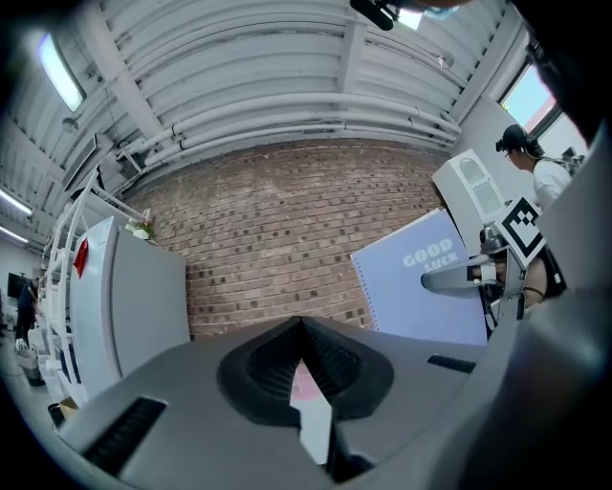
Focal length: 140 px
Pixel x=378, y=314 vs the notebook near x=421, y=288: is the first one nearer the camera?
nope
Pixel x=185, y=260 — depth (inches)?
about 34.1 inches
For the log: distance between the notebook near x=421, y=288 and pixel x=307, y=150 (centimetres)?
about 142.1 centimetres
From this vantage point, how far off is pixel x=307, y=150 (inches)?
about 48.2 inches
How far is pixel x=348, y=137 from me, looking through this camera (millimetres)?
about 1338 millimetres
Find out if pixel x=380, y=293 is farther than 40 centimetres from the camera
nope
